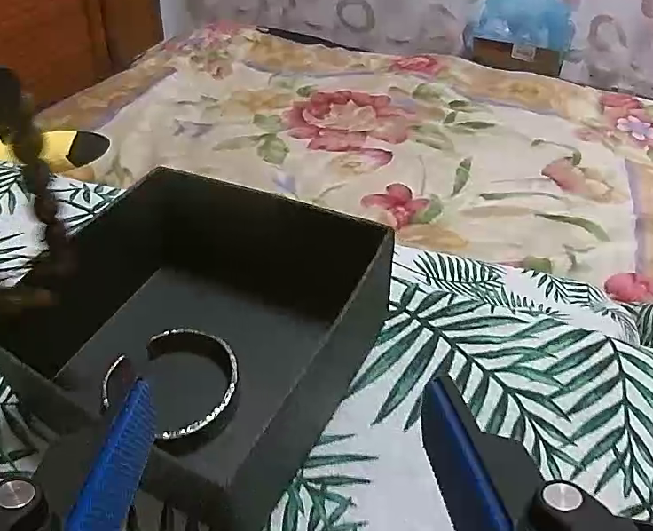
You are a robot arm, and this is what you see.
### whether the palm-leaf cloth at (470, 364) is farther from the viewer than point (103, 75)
no

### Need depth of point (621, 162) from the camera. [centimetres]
95.2 cm

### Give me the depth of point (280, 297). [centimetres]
26.6 cm

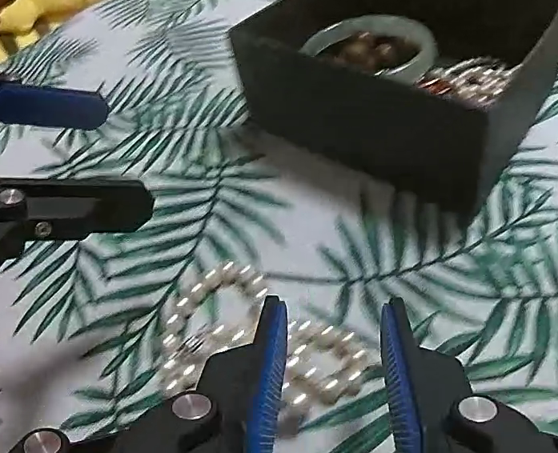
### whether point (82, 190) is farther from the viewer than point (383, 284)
no

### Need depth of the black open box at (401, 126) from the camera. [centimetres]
18.0 cm

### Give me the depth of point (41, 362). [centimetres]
18.0 cm

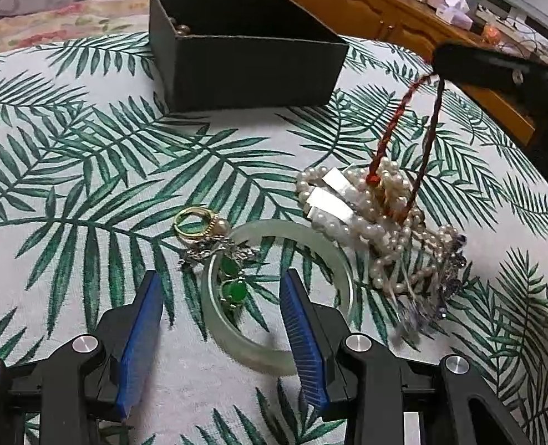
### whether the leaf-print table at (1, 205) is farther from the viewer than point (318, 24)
no

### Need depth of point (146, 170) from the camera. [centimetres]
17.7 cm

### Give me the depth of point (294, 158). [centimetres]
21.4 cm

